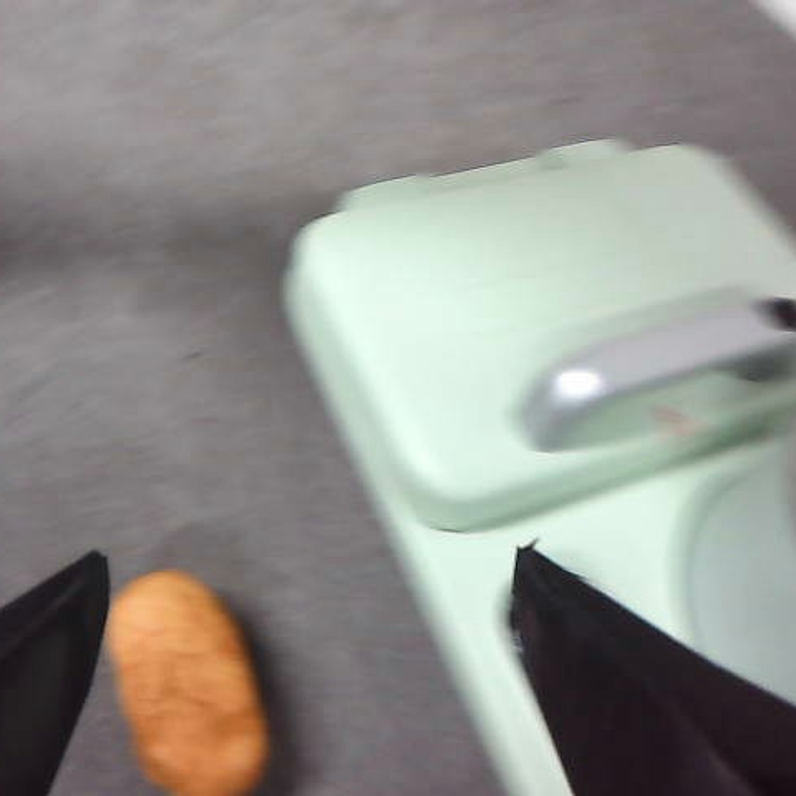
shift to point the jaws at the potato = left by 49mm, then down by 145mm
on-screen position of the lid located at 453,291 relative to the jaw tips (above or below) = above
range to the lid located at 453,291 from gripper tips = 241mm
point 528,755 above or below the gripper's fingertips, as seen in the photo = below
